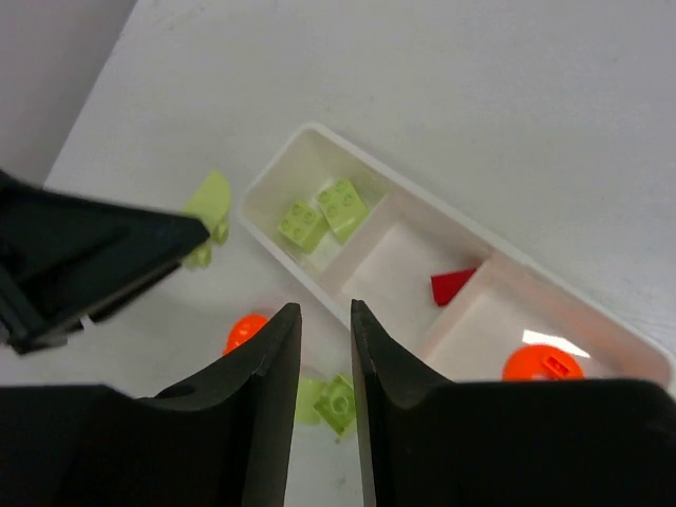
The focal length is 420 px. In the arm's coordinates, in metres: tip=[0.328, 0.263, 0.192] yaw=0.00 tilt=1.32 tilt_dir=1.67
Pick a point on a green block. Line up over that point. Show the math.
Green block: pixel (341, 205)
Going straight down, the gripper lands at: (430, 374)
Error right in the picture ~ -0.050 m
Error up in the picture ~ 0.130 m
Picture right, in the arm's axes = (cos(yaw), sin(yaw)) = (cos(0.00), sin(0.00)) = (1.000, 0.000)
Picture up, in the arm's axes = (-sin(yaw), cos(yaw)) = (0.000, 1.000)
Move = error right * picture right + error up * picture up = -0.050 * (1.000, 0.000) + 0.130 * (0.000, 1.000) = (-0.050, 0.130) m
Target = tip + move = (0.328, 0.263) + (-0.050, 0.130) = (0.278, 0.393) m
Distance to move = sqrt((-0.050)**2 + 0.130**2) = 0.139 m
Lined up before moving (within 0.02 m)? 0.139 >= 0.02, so no
